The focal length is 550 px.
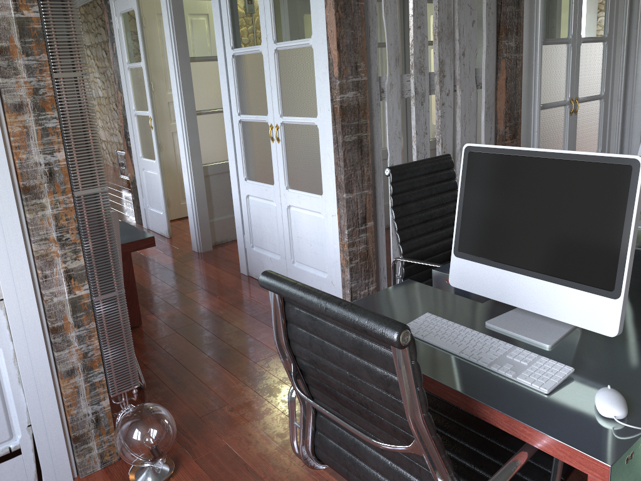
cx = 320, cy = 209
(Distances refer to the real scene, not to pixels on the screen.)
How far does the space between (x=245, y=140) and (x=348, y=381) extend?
2.82 metres

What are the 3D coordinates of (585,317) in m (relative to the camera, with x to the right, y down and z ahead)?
(0.63, 0.26, 1.32)

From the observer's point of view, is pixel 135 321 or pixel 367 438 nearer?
pixel 367 438

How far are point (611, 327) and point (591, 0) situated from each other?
3325 millimetres

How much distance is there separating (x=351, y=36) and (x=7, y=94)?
55.4 inches

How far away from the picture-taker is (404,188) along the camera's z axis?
2409 millimetres

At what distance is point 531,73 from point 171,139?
3.66 metres

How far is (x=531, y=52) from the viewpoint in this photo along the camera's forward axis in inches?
133

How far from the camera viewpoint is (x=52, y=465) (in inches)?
80.5

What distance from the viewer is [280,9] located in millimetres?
3183

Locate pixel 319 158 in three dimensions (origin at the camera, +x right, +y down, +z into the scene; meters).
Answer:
(-0.01, -0.29, 3.18)

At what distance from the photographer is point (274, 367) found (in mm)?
2810

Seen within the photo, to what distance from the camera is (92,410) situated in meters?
2.10

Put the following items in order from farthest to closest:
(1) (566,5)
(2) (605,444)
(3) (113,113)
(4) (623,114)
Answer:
(3) (113,113)
(4) (623,114)
(1) (566,5)
(2) (605,444)

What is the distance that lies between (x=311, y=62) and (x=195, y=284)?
6.14 ft

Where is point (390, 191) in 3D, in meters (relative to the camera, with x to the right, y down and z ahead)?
(0.30, -0.08, 2.37)

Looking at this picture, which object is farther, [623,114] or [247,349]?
[623,114]

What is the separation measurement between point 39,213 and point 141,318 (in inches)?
69.8

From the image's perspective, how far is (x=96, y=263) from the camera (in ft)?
6.55

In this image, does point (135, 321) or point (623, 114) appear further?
point (623, 114)

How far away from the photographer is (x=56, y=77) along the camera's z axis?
182 cm

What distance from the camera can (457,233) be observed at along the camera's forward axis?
5.27 feet

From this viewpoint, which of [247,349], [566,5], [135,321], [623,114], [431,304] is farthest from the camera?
[623,114]
